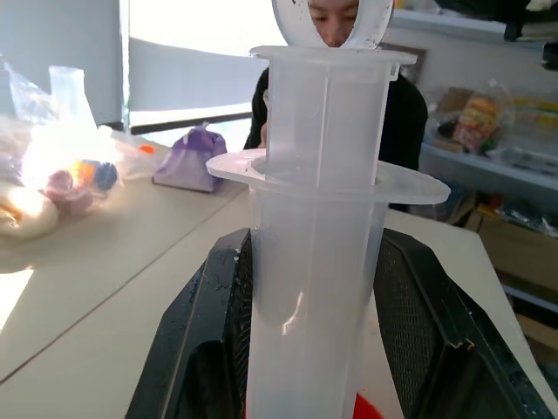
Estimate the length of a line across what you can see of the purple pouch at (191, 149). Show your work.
Real span ≈ 10.1 cm
Edge pixels: (186, 189), (195, 127)
Span in pixels = sqrt((195 - 186)^2 + (189 - 127)^2) = 63 px
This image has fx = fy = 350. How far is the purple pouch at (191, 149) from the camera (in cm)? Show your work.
Distance from the camera = focal length * real span / span in pixels = 350 * 10.1 / 63 = 56.1 cm
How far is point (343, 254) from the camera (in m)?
0.087
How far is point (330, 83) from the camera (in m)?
0.076
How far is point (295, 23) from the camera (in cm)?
7.8
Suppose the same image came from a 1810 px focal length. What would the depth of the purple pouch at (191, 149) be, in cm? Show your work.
Distance from the camera = focal length * real span / span in pixels = 1810 * 10.1 / 63 = 290.2 cm
